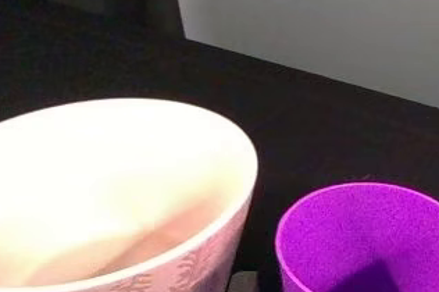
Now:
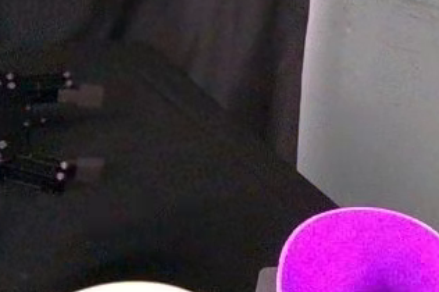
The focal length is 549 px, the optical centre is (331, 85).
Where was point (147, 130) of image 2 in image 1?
[15, 46]
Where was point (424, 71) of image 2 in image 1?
out of view
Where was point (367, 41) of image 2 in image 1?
out of view
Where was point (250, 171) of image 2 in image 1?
[154, 53]
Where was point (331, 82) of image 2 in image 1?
out of view
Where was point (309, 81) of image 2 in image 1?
out of view
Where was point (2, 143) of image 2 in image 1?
out of view
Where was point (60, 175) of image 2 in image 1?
out of view
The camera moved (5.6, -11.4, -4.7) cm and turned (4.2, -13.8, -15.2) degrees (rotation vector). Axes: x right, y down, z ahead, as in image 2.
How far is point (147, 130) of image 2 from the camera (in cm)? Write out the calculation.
Match in image 1: (15, 46)
Lens distortion: small
Without the rotation = (15, 46) rotated by (-4.2, 13.8, 15.2) degrees = (186, 31)
Shift in y = 31 - 130 = -99 px
Pixels from centre = 31 - 85 = -54 px
Depth = (focal length * move down - pixels from centre * move ahead) / shift = (549 * (-11.4) - (-54) * (-4.7)) / (-99) = (-6258.6 - 253.8) / (-99) = -6512.4 / (-99) = 65.8 cm
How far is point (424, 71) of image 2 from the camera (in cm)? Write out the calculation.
Match in image 1: out of view, so can't triangulate
Depth by eye ~ 84.6 cm
